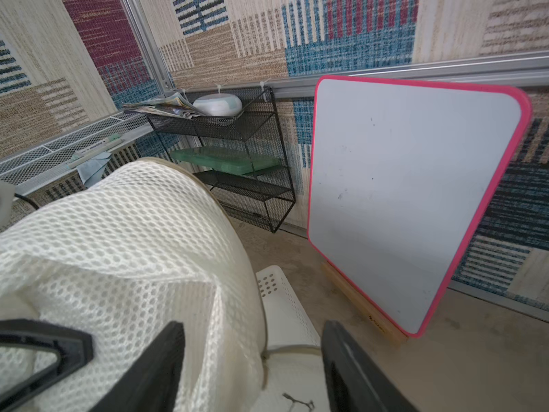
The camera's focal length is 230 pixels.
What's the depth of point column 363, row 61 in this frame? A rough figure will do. Somewhere near 40 centimetres.
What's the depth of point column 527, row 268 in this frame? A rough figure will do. Somewhere near 45 centimetres.
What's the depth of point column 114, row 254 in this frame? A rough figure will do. Somewhere near 13 centimetres.
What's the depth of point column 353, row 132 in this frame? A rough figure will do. Somewhere near 38 centimetres.
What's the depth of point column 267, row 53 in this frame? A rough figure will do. Somewhere near 47 centimetres.
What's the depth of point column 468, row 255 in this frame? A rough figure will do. Somewhere near 50 centimetres.
